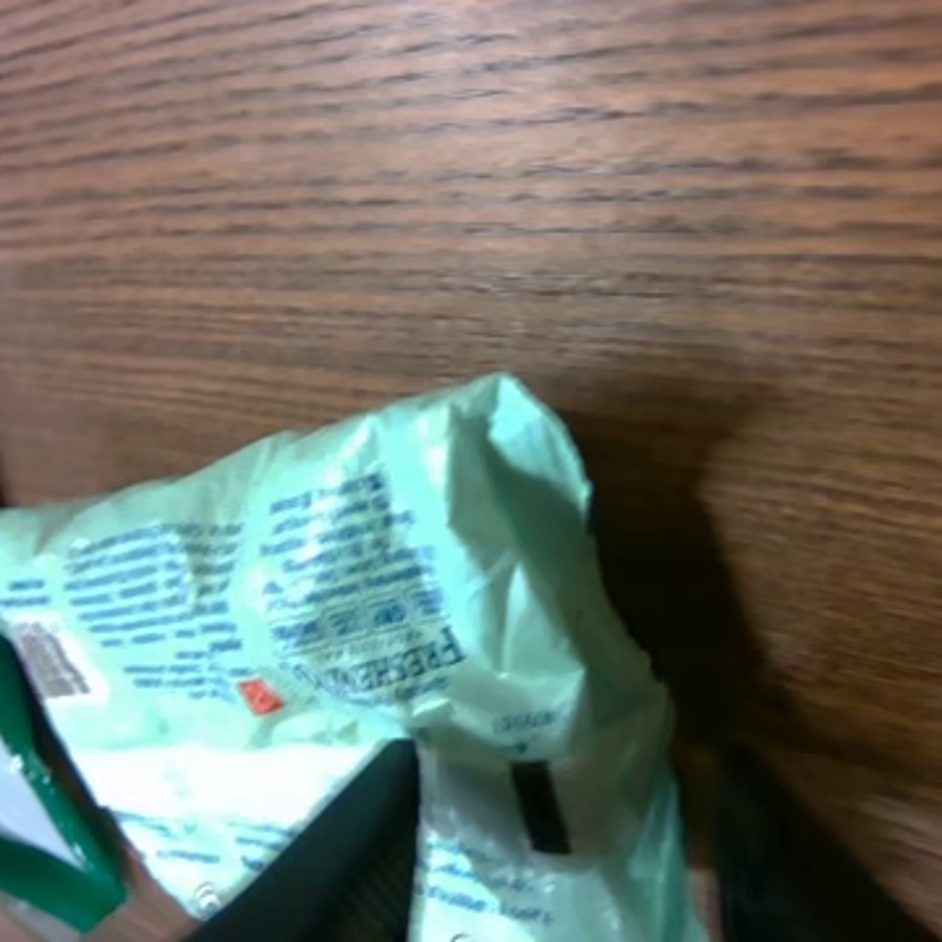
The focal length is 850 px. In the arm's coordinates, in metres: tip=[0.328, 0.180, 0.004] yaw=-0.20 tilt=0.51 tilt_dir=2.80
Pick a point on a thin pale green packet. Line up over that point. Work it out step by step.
Thin pale green packet: pixel (310, 603)
Spot straight below the gripper: (565, 780)
Offset right in the image ~ -0.023 m
Offset up in the image ~ 0.022 m
Image right, in the arm's axes = (cos(yaw), sin(yaw)) = (cos(-0.20), sin(-0.20)) = (0.980, -0.199)
Image up, in the arm's axes = (-sin(yaw), cos(yaw)) = (0.199, 0.980)
Move = offset right * image right + offset up * image up = -0.023 * (0.980, -0.199) + 0.022 * (0.199, 0.980) = (-0.018, 0.026) m
New position = tip + move = (0.328, 0.180) + (-0.018, 0.026) = (0.310, 0.206) m
Length of the move = sqrt((-0.018)**2 + 0.026**2) = 0.032 m
Lined up before the move (within 0.02 m)? 0.032 >= 0.02, so no
